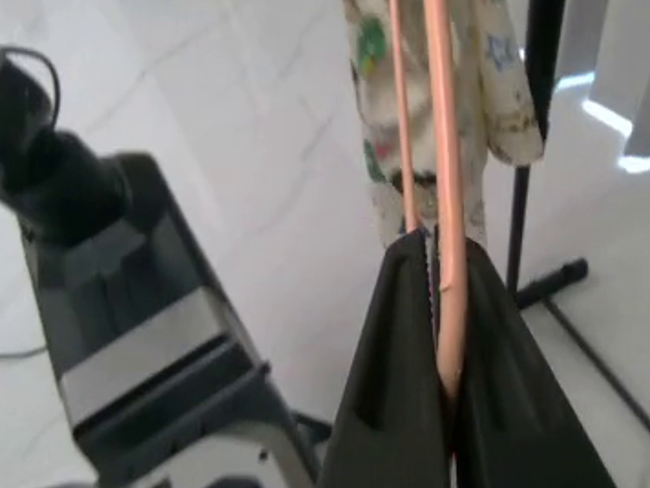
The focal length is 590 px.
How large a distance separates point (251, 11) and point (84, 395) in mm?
1873

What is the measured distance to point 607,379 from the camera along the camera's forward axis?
1.125m

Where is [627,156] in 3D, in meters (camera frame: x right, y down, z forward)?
(0.749, -0.219, 1.412)

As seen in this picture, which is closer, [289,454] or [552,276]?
[289,454]

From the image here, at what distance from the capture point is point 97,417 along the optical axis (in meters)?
0.465

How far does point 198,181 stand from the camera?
5.446ft

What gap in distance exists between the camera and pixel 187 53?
79.96 inches

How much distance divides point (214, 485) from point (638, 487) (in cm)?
90.6

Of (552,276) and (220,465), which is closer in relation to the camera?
(220,465)

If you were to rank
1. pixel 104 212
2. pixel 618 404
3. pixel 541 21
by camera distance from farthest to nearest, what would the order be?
pixel 618 404, pixel 541 21, pixel 104 212

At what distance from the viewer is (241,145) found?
170.8 cm

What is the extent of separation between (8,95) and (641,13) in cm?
138.4

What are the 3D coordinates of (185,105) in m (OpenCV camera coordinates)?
(-0.424, -0.424, 1.871)

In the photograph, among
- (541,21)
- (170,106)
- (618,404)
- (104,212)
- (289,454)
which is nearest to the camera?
(289,454)

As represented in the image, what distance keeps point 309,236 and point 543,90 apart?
753mm

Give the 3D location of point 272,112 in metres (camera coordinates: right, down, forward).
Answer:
(-0.150, -0.384, 1.766)

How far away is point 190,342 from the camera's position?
1.546ft

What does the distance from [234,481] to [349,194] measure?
1.143 m

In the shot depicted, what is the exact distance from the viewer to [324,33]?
194.6cm

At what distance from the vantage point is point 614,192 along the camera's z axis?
4.486 ft

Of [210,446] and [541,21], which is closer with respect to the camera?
[210,446]

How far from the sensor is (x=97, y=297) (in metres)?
0.528

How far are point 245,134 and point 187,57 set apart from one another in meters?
0.479
